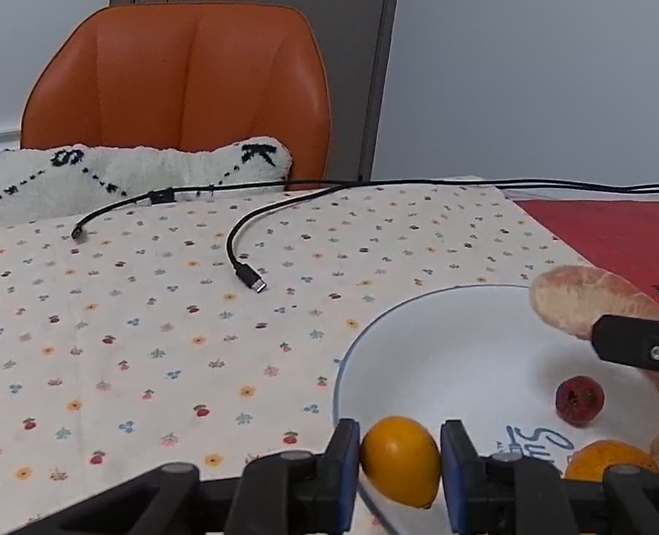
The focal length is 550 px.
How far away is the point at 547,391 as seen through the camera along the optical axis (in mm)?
265

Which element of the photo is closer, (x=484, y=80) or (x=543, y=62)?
(x=543, y=62)

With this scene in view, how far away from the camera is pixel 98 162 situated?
69.2 cm

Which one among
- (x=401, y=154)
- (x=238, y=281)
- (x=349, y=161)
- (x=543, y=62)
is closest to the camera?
(x=238, y=281)

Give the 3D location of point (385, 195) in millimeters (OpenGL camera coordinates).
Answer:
(52, 67, -504)

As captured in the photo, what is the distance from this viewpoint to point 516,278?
39.1cm

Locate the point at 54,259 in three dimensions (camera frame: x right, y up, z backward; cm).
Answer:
(-20.3, 0.8, -36.2)

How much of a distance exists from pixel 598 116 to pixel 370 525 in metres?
0.995

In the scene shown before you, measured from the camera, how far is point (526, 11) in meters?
1.088

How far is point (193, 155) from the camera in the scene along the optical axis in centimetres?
74.1

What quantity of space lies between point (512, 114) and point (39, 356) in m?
1.163

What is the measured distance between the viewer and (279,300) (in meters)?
0.338

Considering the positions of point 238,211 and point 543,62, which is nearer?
point 238,211

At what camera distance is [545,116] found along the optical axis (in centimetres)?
108.7

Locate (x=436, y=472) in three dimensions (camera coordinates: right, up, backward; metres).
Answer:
(0.028, -0.055, -0.135)

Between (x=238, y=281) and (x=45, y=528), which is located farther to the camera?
(x=238, y=281)

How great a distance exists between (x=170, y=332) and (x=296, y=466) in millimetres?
215

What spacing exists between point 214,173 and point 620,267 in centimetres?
51.7

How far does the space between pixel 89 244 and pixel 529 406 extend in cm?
32.5

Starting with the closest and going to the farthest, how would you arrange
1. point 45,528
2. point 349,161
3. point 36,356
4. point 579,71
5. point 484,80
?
1. point 45,528
2. point 36,356
3. point 579,71
4. point 484,80
5. point 349,161

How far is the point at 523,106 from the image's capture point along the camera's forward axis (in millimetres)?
1152

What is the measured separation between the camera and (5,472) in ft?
0.656

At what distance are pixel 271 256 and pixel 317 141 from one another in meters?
0.378
